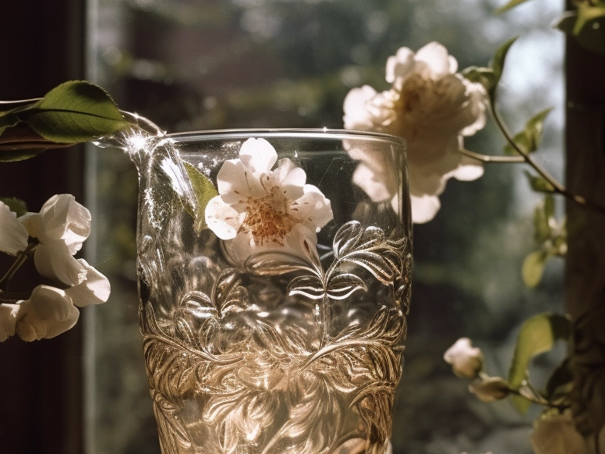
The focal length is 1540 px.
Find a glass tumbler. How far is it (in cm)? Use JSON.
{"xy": [272, 358], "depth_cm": 43.1}
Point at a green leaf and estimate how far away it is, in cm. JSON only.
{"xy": [59, 117], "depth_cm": 43.6}
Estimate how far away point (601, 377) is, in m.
0.506
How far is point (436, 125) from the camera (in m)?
0.471
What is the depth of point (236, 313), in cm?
43.3
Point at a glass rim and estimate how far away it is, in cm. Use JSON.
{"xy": [291, 133], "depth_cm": 43.4}
